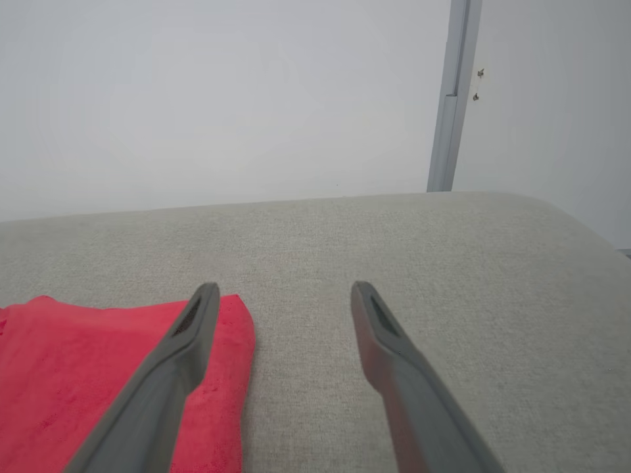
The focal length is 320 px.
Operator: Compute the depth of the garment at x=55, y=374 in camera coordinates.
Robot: 16.7 cm
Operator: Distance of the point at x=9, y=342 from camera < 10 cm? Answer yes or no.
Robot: no
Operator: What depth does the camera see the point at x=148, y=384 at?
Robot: 6.5 cm
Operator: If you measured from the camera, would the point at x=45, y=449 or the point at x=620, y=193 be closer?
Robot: the point at x=45, y=449
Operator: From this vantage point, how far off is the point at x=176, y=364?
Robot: 7.2 cm
